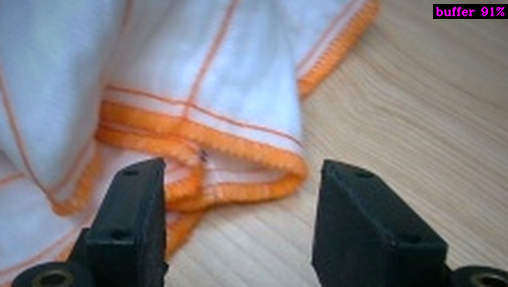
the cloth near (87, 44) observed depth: 12.9 cm
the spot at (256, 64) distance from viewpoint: 16.8 cm
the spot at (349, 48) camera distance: 22.4 cm
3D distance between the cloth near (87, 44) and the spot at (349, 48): 12.8 cm
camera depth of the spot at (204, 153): 16.1 cm
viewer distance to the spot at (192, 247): 15.7 cm
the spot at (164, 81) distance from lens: 15.7 cm
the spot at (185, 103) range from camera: 15.8 cm
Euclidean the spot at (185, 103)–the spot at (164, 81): 1.0 cm
